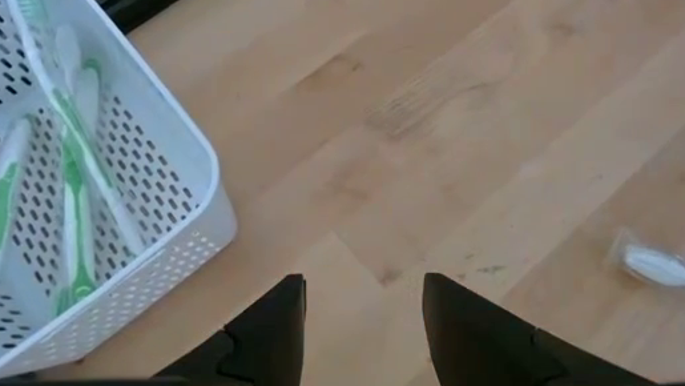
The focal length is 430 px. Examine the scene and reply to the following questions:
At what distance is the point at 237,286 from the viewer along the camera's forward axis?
247 millimetres

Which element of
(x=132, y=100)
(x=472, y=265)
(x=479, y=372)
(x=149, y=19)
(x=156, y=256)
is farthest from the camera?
(x=149, y=19)

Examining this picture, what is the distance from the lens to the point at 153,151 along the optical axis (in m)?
0.272

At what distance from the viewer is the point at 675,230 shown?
26.3 cm

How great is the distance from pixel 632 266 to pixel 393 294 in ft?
0.444

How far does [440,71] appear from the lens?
11.75 inches

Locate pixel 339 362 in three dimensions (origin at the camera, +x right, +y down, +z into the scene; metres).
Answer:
(-0.002, 0.094, 0.235)

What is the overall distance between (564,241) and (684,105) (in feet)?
0.421

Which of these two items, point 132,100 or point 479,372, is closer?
point 479,372

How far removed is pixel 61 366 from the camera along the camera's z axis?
0.230 meters

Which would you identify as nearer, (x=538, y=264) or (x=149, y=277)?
(x=149, y=277)

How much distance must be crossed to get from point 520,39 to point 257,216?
21.7 cm

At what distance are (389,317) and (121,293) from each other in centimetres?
14.0

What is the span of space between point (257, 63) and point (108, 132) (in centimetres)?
10.9

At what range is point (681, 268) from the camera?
245 mm

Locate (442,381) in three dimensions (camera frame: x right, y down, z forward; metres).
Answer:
(0.022, 0.041, 0.093)

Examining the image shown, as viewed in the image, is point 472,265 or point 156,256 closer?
point 156,256

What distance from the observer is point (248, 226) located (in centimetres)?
26.0

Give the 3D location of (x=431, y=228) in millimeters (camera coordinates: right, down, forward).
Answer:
(53, 22, 261)

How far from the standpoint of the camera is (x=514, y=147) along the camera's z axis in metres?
0.280

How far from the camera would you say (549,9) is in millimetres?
316

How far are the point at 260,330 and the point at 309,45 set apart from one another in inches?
10.37

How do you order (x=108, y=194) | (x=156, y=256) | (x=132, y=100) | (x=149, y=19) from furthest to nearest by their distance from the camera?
(x=149, y=19)
(x=132, y=100)
(x=108, y=194)
(x=156, y=256)
